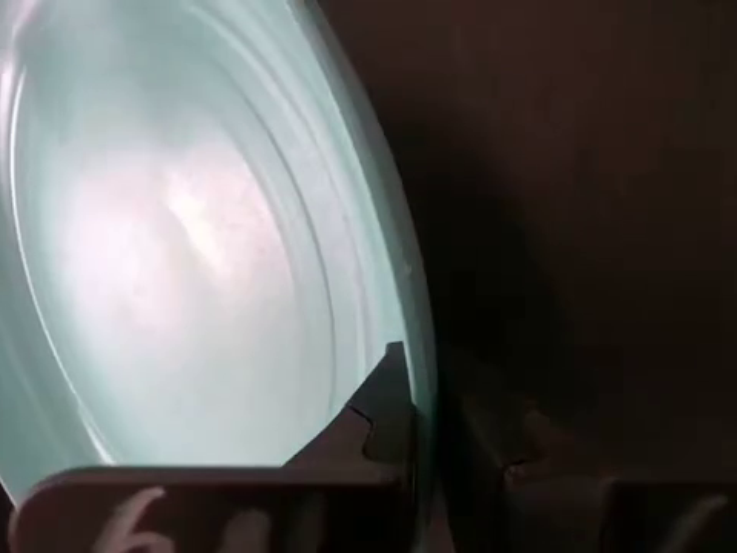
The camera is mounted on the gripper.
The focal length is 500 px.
### Does the surface at [545, 108] lie farther from the camera than the surface at [13, 99]? (yes/no)
No

### Does the surface at [171, 45] lie farther from the camera than the surface at [524, 343]? (yes/no)
No

### Does the surface at [42, 263] lie farther from the camera than the surface at [252, 229]? (yes/no)
Yes

### From the viewpoint of this shot, is the surface at [625, 39] under 80 mm away? (yes/no)
No

### how far between the surface at [252, 229] and the surface at [13, 99]
Reply in plain English.
Around 110 mm, point to point.

